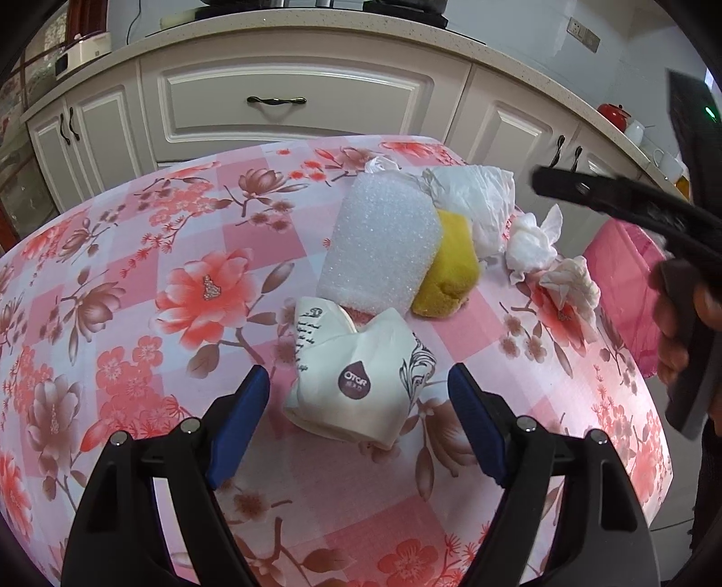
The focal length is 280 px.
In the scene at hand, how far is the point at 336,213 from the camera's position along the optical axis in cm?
23.3

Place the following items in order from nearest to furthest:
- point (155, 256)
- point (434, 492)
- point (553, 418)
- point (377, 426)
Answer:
point (377, 426), point (434, 492), point (553, 418), point (155, 256)

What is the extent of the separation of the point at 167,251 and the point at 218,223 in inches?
1.93

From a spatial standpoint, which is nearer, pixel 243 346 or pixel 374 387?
pixel 374 387

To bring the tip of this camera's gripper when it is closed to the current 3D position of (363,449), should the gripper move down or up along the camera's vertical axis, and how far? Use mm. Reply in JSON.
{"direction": "down", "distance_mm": 44}

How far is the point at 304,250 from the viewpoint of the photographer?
0.660 feet

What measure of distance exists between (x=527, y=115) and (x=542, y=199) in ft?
0.815

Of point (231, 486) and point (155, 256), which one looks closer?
point (231, 486)

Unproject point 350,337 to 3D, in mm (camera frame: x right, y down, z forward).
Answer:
(-3, 16, 110)

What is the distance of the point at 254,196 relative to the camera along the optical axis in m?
0.231

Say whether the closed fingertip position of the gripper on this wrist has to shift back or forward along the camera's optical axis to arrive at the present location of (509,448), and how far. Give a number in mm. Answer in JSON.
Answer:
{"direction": "back", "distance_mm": 64}

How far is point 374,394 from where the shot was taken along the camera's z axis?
0.100 m

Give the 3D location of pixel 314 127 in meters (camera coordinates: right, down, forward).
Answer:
(-0.097, -0.363, 0.510)

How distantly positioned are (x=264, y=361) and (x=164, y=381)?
0.064m

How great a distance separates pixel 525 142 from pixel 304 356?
657 millimetres

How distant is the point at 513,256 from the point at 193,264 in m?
0.256

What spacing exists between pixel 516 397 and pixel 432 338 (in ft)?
0.241

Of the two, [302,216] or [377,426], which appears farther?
[302,216]

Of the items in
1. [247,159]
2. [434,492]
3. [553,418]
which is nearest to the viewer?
[434,492]

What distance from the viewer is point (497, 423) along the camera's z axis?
7.5cm

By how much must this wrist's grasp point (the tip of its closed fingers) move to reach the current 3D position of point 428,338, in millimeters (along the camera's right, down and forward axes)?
(45, -8, 44)

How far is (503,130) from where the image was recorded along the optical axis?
466 millimetres

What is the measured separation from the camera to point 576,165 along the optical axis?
47.5cm

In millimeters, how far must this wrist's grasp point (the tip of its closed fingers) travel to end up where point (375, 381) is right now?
29

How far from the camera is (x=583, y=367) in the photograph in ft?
0.592

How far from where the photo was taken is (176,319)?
15.1 centimetres

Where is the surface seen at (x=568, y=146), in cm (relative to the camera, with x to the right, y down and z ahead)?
(49.8, -35.8, 45.0)
